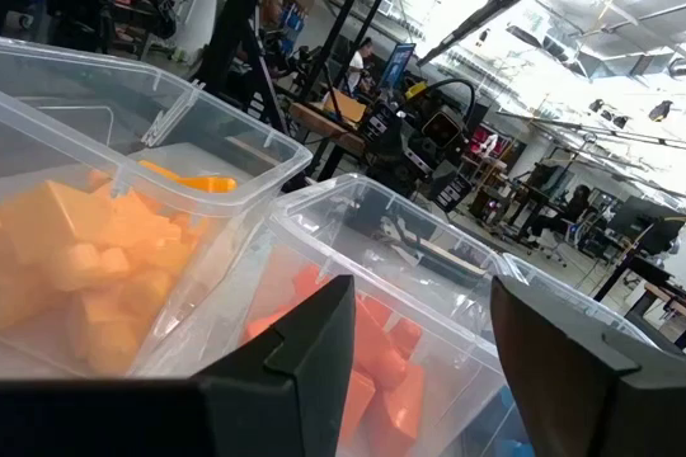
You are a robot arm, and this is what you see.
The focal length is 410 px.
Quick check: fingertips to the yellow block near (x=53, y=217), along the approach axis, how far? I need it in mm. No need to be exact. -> 107 millimetres from the fingertips.
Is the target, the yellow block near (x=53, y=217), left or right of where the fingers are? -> That's left.
